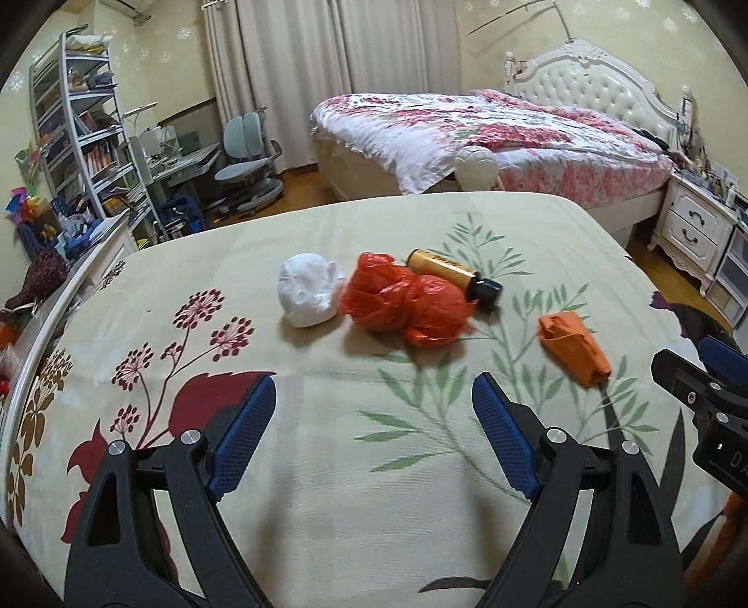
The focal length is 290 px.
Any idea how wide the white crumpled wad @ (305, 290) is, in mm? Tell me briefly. The width of the white crumpled wad @ (305, 290) is 46 mm.
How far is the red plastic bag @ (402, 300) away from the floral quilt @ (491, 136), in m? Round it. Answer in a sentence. A straight line from the red plastic bag @ (402, 300) to the floral quilt @ (491, 136) would be 0.61 m long.
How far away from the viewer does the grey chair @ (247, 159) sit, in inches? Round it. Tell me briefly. The grey chair @ (247, 159) is at a depth of 81 in.
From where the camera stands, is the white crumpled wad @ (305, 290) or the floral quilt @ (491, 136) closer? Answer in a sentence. Of the two, the white crumpled wad @ (305, 290) and the floral quilt @ (491, 136), the one nearest the camera is the white crumpled wad.
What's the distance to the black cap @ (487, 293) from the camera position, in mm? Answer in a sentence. The black cap @ (487, 293) lies at roughly 177 mm from the camera.
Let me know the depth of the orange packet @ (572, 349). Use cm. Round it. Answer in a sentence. The estimated depth of the orange packet @ (572, 349) from the camera is 14 cm.
